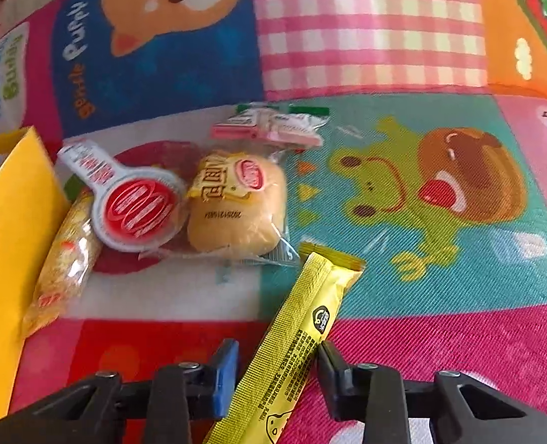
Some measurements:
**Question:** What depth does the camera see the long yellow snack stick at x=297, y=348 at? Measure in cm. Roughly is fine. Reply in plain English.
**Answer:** The camera is 13 cm from the long yellow snack stick at x=297, y=348.

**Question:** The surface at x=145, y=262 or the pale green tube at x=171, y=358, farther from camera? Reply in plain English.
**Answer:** The camera can't see the pale green tube from here.

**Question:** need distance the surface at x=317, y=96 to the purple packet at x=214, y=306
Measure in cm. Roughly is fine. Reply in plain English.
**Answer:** There isn't a purple packet in this view.

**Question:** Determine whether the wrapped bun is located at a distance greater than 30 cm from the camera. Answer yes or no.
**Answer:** no

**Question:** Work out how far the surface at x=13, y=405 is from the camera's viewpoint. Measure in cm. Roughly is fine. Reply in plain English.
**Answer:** Close to 15 cm.

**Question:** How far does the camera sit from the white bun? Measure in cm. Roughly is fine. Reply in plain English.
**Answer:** No white bun in view, so I can't say.

